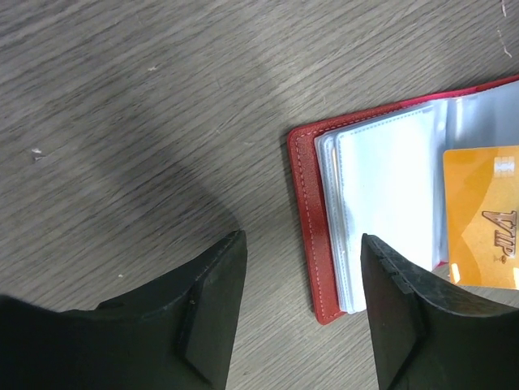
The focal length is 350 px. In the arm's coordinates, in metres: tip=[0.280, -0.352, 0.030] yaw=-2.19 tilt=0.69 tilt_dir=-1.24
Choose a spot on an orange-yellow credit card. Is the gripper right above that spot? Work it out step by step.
Orange-yellow credit card: pixel (504, 180)
Spot straight below the gripper: (288, 227)
Gap right in the picture ≈ 0.098 m
Gap up in the picture ≈ 0.019 m
Picture right, in the arm's axes = (cos(yaw), sin(yaw)) = (cos(-2.19), sin(-2.19)) = (-0.580, -0.814)
Picture up, in the arm's axes = (-sin(yaw), cos(yaw)) = (0.814, -0.580)
Move = gap right × picture right + gap up × picture up = 0.098 × (-0.580, -0.814) + 0.019 × (0.814, -0.580) = (-0.041, -0.091) m
Target = tip + move = (0.280, -0.352) + (-0.041, -0.091) = (0.239, -0.443) m
Length of the move = √((-0.041)² + (-0.091)²) = 0.100 m
Lined up (within 0.02 m)? 0.100 ≥ 0.02, so no
